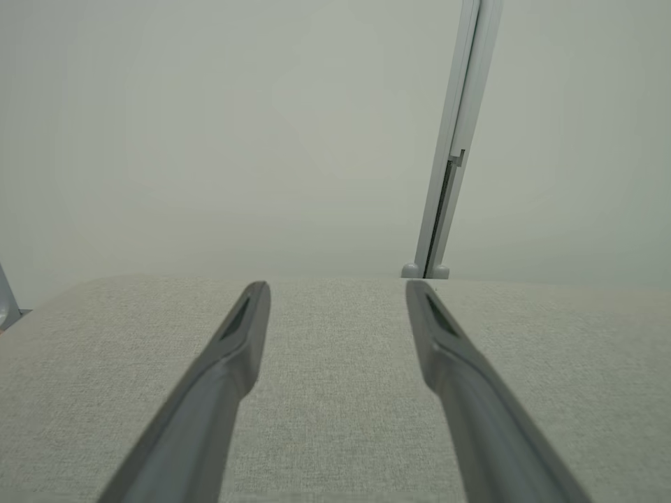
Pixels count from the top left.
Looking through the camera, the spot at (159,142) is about 69.2 centimetres away.
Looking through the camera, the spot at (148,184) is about 72.5 centimetres away.
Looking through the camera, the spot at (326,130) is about 69.3 centimetres away.
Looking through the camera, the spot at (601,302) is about 44.1 centimetres away.
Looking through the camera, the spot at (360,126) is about 69.0 centimetres away.
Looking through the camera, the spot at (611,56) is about 63.9 centimetres away.
